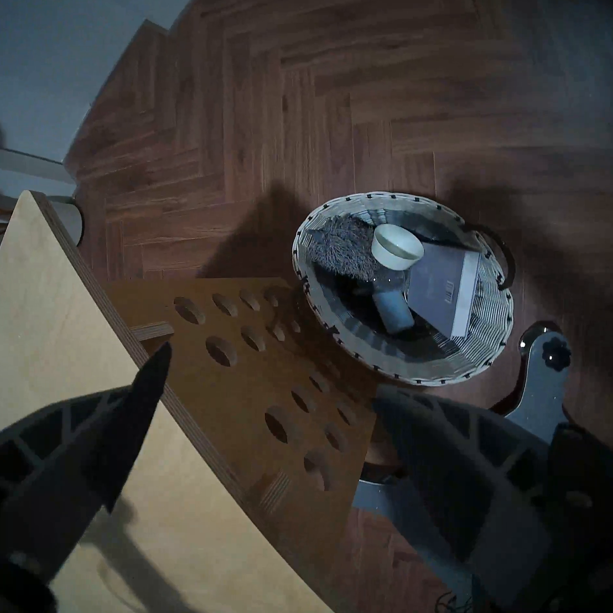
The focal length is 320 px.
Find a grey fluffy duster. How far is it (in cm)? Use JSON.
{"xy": [340, 244], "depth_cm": 63.8}
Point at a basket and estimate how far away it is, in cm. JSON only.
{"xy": [421, 355], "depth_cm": 64.9}
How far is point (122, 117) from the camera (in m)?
1.235
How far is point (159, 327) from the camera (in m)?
0.345
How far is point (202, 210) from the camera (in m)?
1.088
